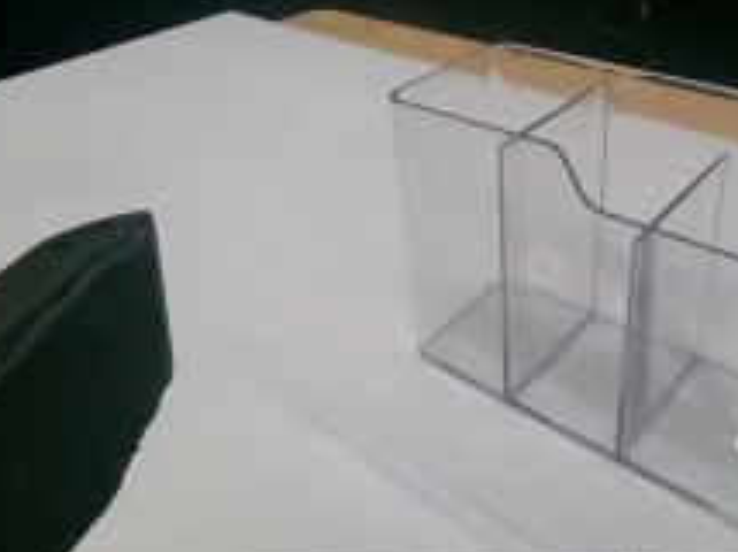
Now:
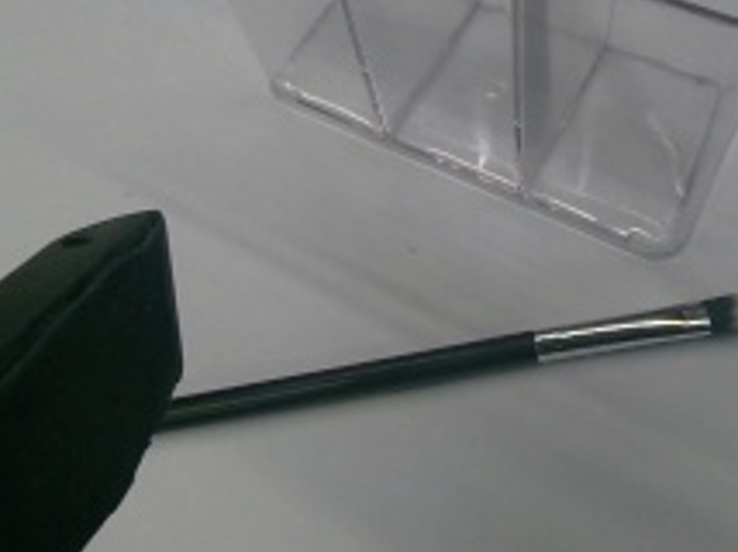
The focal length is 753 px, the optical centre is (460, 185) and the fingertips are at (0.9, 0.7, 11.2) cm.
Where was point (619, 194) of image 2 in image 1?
[706, 471]
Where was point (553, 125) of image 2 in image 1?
[649, 408]
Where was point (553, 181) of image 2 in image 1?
[647, 452]
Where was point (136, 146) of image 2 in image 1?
[302, 379]
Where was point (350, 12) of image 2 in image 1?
[504, 285]
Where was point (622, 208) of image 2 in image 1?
[708, 483]
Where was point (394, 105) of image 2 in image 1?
[518, 377]
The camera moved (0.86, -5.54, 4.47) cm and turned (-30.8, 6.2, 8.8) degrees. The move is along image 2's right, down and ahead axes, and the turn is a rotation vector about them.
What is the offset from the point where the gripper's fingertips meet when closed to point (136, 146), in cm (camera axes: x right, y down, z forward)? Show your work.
Same point in image 1: (302, 379)
Lens distortion: small
Without the rotation = (302, 379) rotated by (30.8, -6.2, -8.8) degrees = (214, -5)
Shift in y = -5 - 146 = -151 px
Pixels from centre = -5 - 185 = -190 px
Depth = (focal length × move down - pixels from centre × move ahead) / shift = (753 × (-5.54) - (-190) × 4.47) / (-151) = (-4171.62 - (-849.3)) / (-151) = -3322.32 / (-151) = 22.0 cm
Right of the camera = (x - centre x) × depth / focal length = (136 - 460) × 22.0 / 753 = -9.5 cm
Down from the camera = (y - centre y) × depth / focal length = (146 - 185) × 22.0 / 753 = -1.1 cm
From the fingertips = (right, down, depth) - fingertips = (-9.5, -1.1, 22.0) - (0.9, 0.7, 11.2) = (-10.4, -1.8, 10.8) cm
Between the fingers? no
